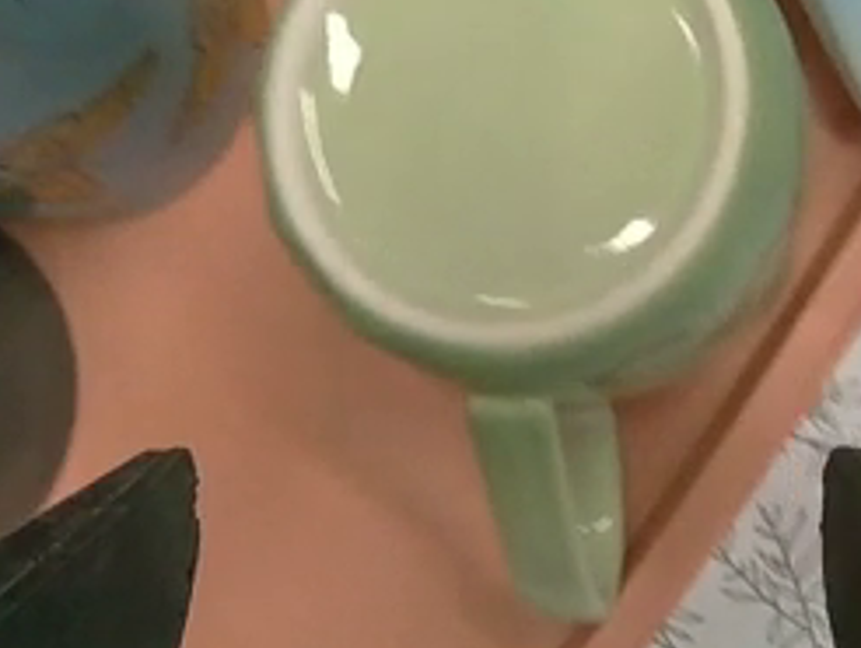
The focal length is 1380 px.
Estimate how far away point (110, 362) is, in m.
0.306
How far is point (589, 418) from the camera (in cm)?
22.6
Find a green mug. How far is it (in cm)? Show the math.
Location: (533, 124)
Opposite edges: (370, 339), (795, 55)
Span in the image = √((795 - 370)² + (339 - 55)²) = 511 px
True span ≈ 7.4 cm
Depth = focal length · true span / span in the image = 1380 · 7.4 / 511 = 20.0 cm
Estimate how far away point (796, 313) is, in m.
0.262
